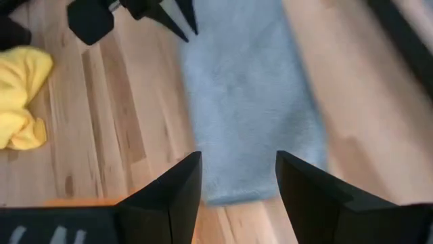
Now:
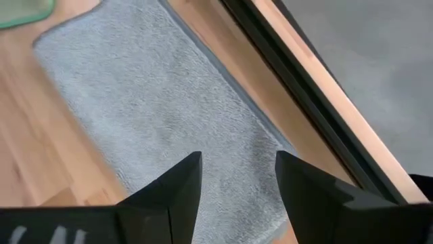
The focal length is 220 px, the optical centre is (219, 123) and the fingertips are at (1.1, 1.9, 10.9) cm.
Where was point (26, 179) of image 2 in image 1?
[171, 136]
